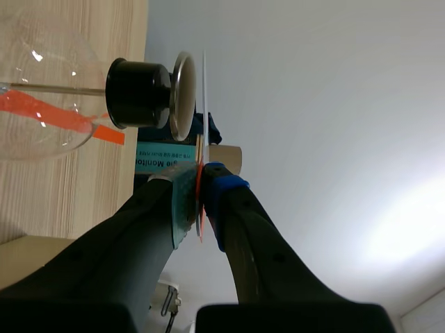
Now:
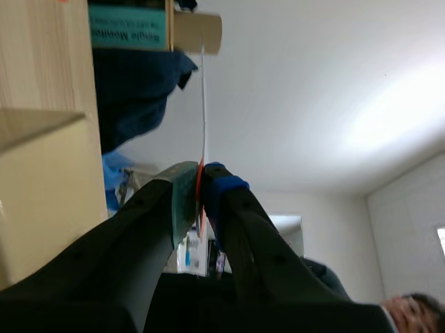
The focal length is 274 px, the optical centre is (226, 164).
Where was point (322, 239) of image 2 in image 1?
out of view
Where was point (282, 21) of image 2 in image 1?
[293, 145]
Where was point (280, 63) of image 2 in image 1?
[293, 178]
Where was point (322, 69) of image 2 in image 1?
[332, 184]
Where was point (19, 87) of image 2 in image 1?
[80, 213]
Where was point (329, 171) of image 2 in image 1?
[352, 286]
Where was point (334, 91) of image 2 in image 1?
[347, 203]
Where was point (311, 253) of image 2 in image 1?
out of view
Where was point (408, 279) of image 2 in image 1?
out of view
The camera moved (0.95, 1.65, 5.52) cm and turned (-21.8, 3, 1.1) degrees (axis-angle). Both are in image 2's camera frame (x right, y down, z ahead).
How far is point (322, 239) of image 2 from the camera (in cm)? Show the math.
Same point in image 1: out of view, so can't triangulate
Depth by eye: about 248.6 cm
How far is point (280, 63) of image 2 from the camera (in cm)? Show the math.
Same point in image 1: (293, 178)
Lens distortion: small
With the camera's turn undone = (293, 178) rotated by (21.8, -3, -1.1) degrees = (280, 70)
Parallax in y = 70 - 63 = 7 px, too small to triangulate
Depth by eye: about 116.5 cm
